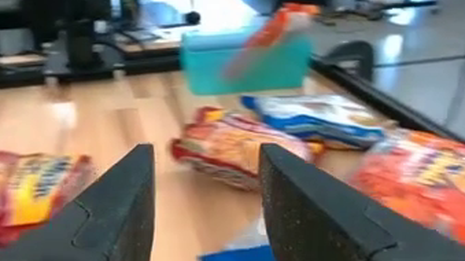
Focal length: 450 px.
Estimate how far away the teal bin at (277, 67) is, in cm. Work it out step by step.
Actual span ≈ 18.3 cm
Edge pixels: (183, 64), (310, 56)
Span in pixels = √((310 − 183)² + (64 − 56)²) = 127 px
Distance = focal length × actual span / span in pixels = 450 × 18.3 / 127 = 64.8 cm
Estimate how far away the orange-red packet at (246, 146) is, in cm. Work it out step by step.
Actual span ≈ 6.5 cm
Edge pixels: (233, 184), (256, 121)
Span in pixels = √((256 − 233)² + (184 − 121)²) = 67 px
Distance = focal length × actual span / span in pixels = 450 × 6.5 / 67 = 43.7 cm
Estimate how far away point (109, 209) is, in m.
0.071
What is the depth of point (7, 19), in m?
1.062
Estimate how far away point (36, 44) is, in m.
1.084
